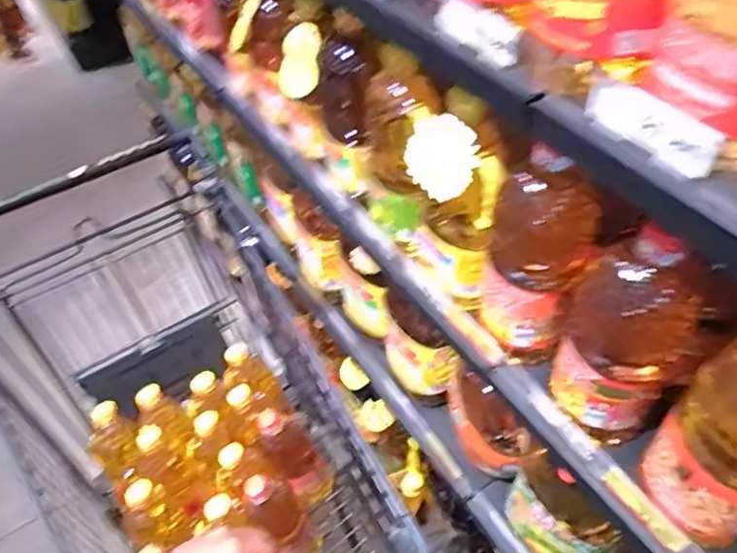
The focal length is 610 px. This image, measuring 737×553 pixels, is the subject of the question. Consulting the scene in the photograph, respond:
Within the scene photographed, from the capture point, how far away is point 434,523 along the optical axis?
4.424 feet

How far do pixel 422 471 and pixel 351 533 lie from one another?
198 mm

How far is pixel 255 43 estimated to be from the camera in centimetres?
101.2

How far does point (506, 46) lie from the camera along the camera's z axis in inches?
18.54

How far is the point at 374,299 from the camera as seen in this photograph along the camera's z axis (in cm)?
112.8

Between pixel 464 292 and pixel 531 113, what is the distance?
0.290 metres

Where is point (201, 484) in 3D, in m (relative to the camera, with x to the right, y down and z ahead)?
(-0.298, 0.373, 1.097)

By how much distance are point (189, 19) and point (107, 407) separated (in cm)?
82.1

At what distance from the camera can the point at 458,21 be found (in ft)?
1.647

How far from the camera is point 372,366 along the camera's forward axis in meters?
1.335

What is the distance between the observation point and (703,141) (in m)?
0.361

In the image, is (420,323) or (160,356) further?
(160,356)

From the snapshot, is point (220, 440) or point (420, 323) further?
point (220, 440)

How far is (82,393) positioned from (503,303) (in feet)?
2.638

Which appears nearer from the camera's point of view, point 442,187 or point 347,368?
point 442,187

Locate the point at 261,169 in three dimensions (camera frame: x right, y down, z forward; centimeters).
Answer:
(-26.9, -26.7, 151.9)

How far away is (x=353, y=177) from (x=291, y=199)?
44.3 centimetres

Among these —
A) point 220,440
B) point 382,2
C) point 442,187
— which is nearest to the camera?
point 382,2

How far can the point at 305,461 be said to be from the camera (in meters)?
1.083

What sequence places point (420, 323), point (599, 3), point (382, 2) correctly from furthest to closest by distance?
point (420, 323) > point (382, 2) > point (599, 3)

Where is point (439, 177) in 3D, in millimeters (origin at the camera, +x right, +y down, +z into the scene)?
(77, -108, 657)

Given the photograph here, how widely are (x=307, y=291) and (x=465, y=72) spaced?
85.7 centimetres

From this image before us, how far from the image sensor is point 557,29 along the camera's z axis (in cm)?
42.0
